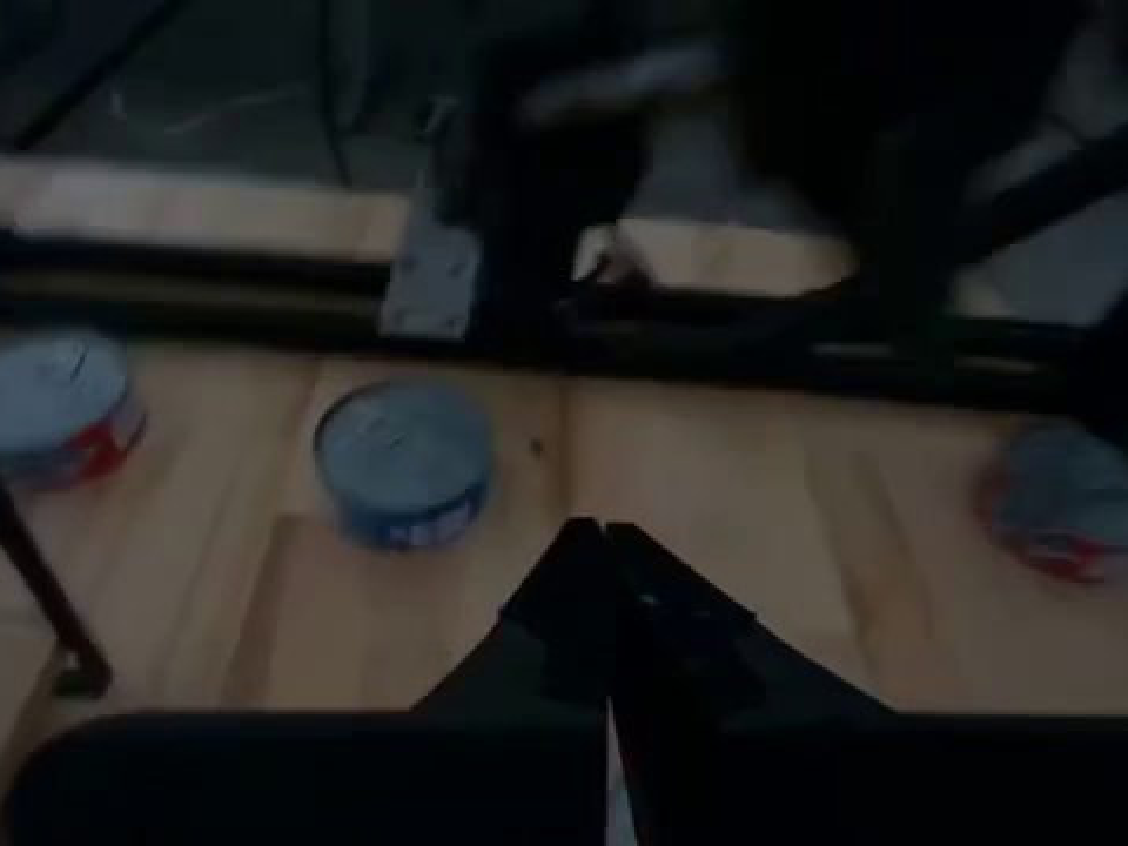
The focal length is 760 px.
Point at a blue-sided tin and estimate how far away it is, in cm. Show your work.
Pixel: (403, 442)
Opposite edges: (318, 465), (492, 465)
Apparent span = 492 - 318 = 174 px
Physical span ≈ 8.1 cm
Distance = focal length · physical span / apparent span = 760 · 8.1 / 174 = 35.4 cm
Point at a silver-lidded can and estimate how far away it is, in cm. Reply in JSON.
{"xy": [41, 388], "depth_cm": 36.5}
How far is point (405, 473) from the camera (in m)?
0.352
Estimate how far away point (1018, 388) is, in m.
0.465
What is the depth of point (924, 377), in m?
0.464
